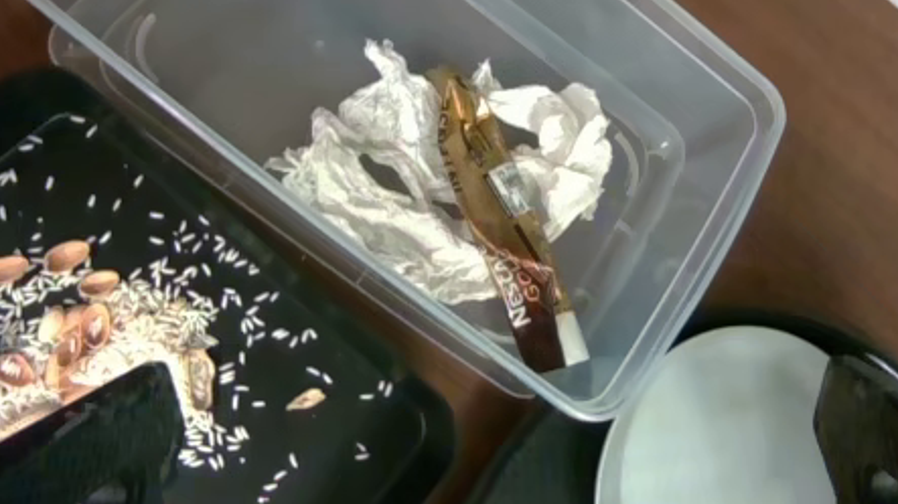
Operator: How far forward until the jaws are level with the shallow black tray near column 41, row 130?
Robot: The shallow black tray near column 41, row 130 is 23.0 cm ahead.
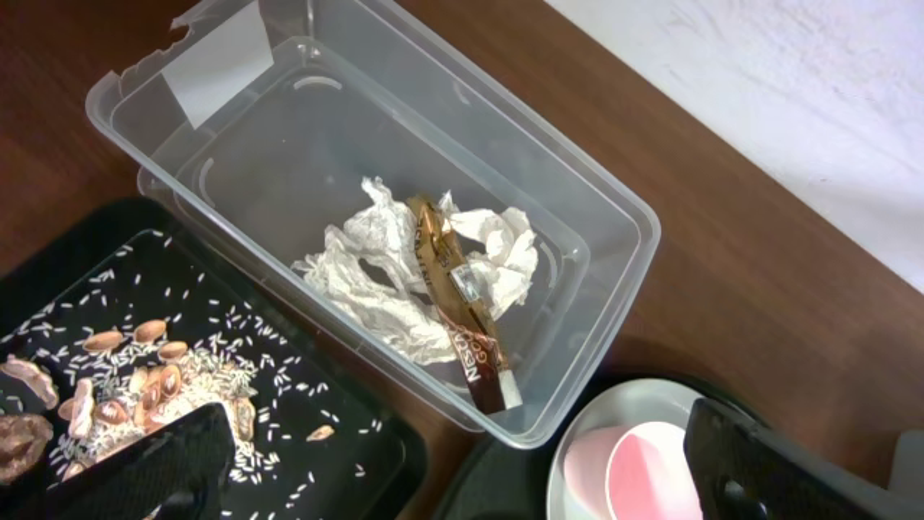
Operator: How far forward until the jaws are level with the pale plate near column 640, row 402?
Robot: The pale plate near column 640, row 402 is 22.6 cm ahead.
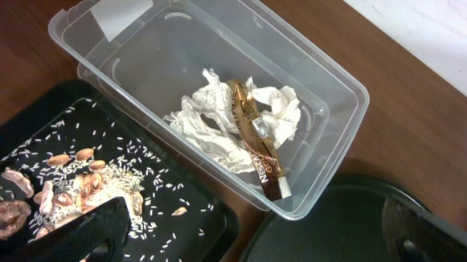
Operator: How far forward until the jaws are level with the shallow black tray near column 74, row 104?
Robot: The shallow black tray near column 74, row 104 is 23.1 cm ahead.
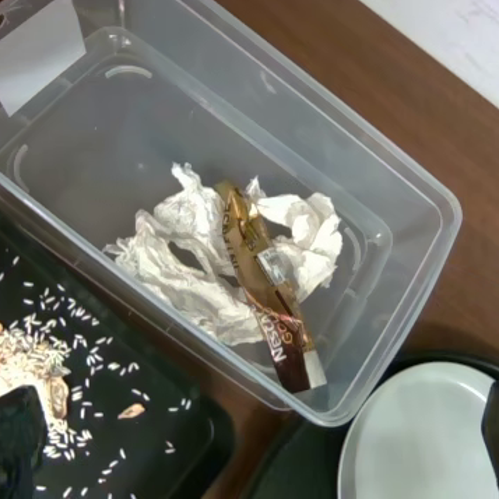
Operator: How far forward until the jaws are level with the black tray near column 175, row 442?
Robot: The black tray near column 175, row 442 is 16.1 cm ahead.
